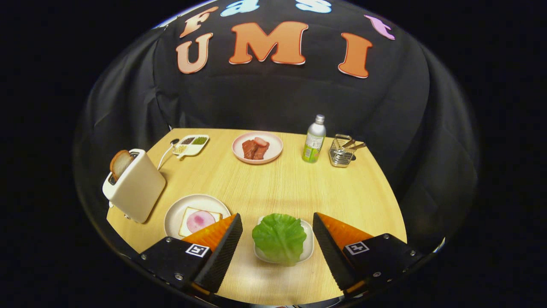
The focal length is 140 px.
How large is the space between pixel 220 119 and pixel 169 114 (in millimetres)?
514

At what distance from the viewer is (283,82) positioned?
582mm

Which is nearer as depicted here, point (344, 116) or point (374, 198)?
point (374, 198)

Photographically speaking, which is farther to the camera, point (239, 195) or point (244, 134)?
point (244, 134)

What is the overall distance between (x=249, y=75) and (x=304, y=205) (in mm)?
700

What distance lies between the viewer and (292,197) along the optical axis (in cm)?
39.0

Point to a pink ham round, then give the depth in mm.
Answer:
(201, 221), 277 mm

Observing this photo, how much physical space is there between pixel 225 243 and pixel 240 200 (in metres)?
0.298

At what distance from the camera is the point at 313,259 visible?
0.769ft

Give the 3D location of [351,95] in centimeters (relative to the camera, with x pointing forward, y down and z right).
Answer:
(56.1, -36.6, 36.5)

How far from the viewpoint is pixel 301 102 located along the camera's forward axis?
2.103ft

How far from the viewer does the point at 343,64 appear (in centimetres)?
45.6

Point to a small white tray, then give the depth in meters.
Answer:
(307, 244), 0.269 meters

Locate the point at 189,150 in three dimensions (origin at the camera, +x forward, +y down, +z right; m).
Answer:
(0.527, -0.045, -0.389)

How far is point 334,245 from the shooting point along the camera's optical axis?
0.079m

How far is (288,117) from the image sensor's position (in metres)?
0.714

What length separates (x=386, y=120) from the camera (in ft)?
1.939

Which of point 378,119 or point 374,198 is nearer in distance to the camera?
point 374,198

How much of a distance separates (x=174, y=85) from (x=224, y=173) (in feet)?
3.004
